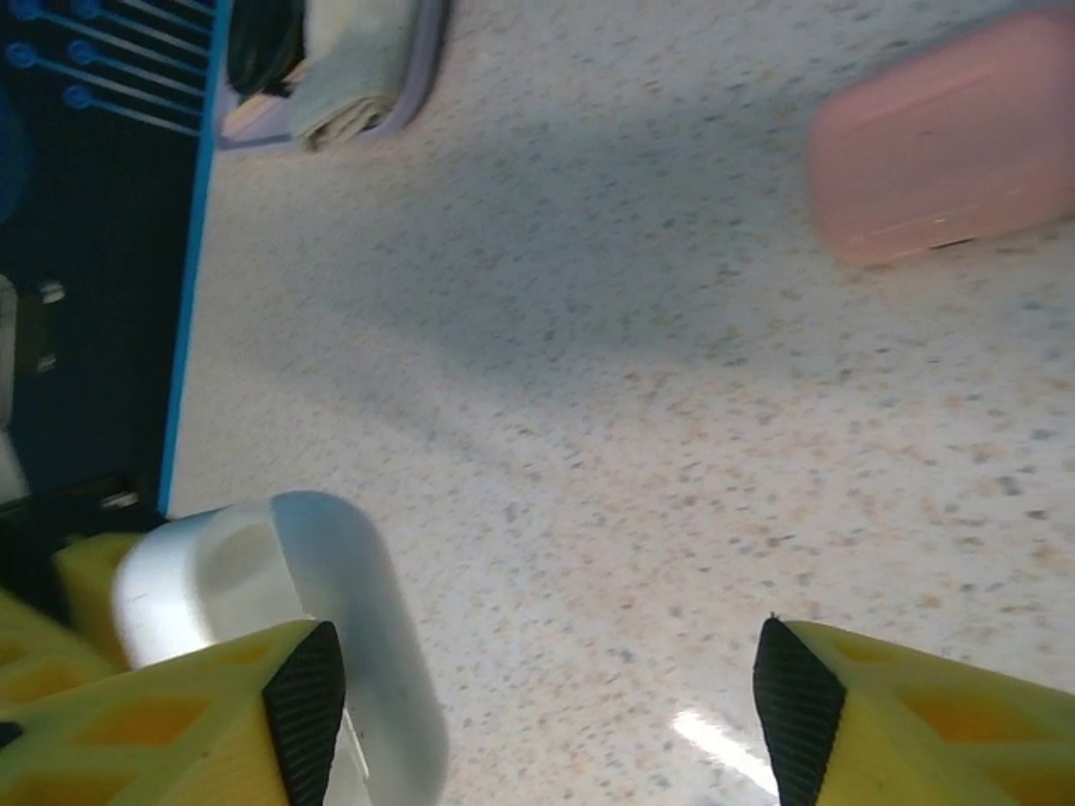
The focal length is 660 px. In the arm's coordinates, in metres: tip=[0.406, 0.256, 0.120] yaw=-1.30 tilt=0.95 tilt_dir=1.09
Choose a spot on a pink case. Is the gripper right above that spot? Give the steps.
Pink case: pixel (941, 151)
Spot straight below the gripper: (850, 578)
Offset right in the picture ≈ 0.035 m
Offset up in the picture ≈ 0.094 m
Picture right, in the arm's axes = (cos(yaw), sin(yaw)) = (cos(-1.30), sin(-1.30)) = (0.267, -0.964)
Picture up, in the arm's axes = (-sin(yaw), cos(yaw)) = (0.964, 0.267)
Move = offset right × picture right + offset up × picture up = 0.035 × (0.267, -0.964) + 0.094 × (0.964, 0.267) = (0.100, -0.009) m
Goal = tip + move = (0.406, 0.256) + (0.100, -0.009) = (0.506, 0.247) m
Length of the move = √(0.100² + (-0.009)²) = 0.100 m
Lined up (within 0.02 m)? 0.100 ≥ 0.02, so no
